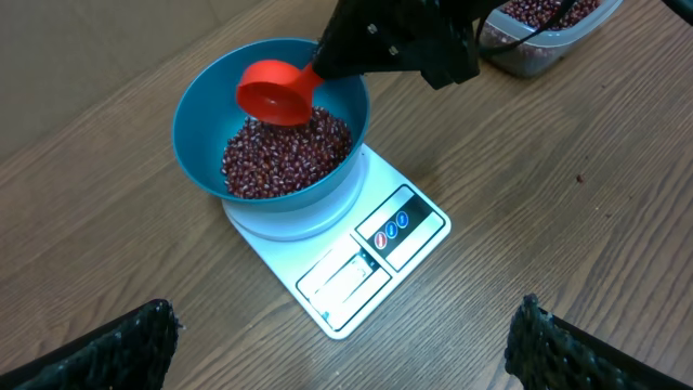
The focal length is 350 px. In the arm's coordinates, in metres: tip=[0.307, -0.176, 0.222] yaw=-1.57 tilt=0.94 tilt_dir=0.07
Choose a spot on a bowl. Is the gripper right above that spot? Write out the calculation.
Bowl: pixel (200, 119)
Spot straight below the gripper: (371, 361)
Offset right in the picture ≈ -0.151 m
Offset up in the picture ≈ 0.197 m
Picture right, in the arm's axes = (cos(yaw), sin(yaw)) = (cos(-1.57), sin(-1.57)) = (0.001, -1.000)
Picture up, in the arm's axes = (-sin(yaw), cos(yaw)) = (1.000, 0.001)
Move = offset right · picture right + offset up · picture up = -0.151 · (0.001, -1.000) + 0.197 · (1.000, 0.001) = (0.197, 0.151) m
Goal = tip + move = (0.307, -0.176) + (0.197, 0.151) = (0.504, -0.025) m
Distance to move = √(0.197² + 0.151²) = 0.248 m
Lined up (within 0.02 m)? 0.248 ≥ 0.02, so no
